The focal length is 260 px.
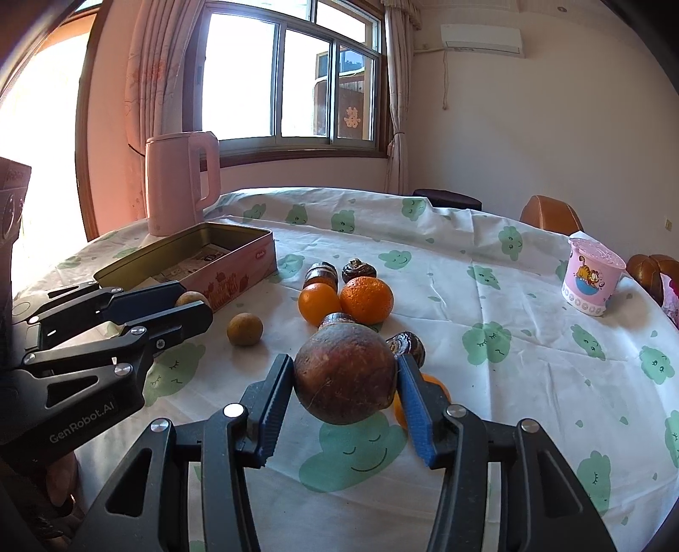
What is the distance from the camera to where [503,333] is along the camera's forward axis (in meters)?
0.212

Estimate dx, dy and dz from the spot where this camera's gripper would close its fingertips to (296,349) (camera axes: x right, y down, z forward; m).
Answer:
(-0.037, 0.008, 0.069)

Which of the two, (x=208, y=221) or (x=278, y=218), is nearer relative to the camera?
(x=278, y=218)

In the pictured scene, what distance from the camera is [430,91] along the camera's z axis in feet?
6.146

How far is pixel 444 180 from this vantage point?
2.223m

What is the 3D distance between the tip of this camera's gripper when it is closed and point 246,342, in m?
0.099

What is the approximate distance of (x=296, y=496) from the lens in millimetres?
101

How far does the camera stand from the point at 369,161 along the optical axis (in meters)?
2.022

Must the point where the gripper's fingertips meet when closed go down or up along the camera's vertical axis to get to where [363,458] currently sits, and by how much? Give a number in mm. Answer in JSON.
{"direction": "down", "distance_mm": 55}

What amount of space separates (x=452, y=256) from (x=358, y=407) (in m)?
0.329

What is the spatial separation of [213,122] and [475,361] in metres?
1.523

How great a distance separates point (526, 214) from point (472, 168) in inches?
36.42

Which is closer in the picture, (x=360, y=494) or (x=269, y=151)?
(x=360, y=494)

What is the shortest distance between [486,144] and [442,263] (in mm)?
2292

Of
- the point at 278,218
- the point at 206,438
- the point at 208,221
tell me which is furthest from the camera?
the point at 208,221

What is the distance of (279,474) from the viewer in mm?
111

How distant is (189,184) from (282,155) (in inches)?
44.65

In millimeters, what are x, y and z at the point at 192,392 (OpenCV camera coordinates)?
(-105, 70, 151)

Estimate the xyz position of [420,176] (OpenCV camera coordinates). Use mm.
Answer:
(783, -1160, 2340)

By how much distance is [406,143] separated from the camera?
2095mm

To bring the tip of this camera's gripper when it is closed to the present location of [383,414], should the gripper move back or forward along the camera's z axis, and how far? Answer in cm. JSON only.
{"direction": "forward", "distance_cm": 2.0}

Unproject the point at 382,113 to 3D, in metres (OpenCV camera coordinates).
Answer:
(0.372, -1.642, 1.962)

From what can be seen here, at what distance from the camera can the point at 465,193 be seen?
7.063 feet

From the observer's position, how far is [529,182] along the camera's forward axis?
1.722 metres

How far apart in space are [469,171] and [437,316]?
2.410 m

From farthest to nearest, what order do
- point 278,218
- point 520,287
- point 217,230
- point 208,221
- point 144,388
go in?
point 208,221 → point 278,218 → point 217,230 → point 520,287 → point 144,388

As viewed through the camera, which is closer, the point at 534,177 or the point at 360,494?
the point at 360,494
